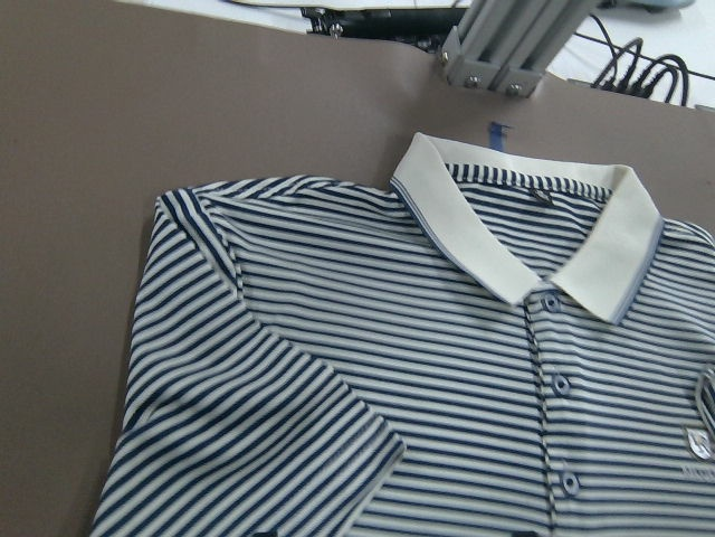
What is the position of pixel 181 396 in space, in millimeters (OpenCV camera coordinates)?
(-73, 52, 215)

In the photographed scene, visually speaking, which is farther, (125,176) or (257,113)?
(257,113)

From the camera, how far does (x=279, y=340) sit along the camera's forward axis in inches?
9.59

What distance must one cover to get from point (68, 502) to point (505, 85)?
0.328 metres

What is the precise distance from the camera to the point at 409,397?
248 mm

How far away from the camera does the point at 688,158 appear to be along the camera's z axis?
379 mm

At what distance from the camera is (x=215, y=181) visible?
0.276m

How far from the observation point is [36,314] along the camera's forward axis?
8.93 inches

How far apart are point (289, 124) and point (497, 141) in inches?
5.31

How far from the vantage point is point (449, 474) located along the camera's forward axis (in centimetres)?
23.5

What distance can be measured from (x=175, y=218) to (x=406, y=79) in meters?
0.180

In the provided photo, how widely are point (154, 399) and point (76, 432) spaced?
3.4 centimetres

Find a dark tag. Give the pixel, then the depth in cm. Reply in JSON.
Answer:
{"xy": [541, 197], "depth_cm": 32.3}

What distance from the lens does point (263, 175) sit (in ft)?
0.938

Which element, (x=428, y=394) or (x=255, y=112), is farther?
(x=255, y=112)

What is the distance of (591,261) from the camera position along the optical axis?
310 millimetres

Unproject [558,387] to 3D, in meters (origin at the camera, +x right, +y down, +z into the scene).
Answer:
(0.103, 0.060, 0.268)

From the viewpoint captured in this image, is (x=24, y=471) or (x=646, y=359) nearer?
(x=24, y=471)
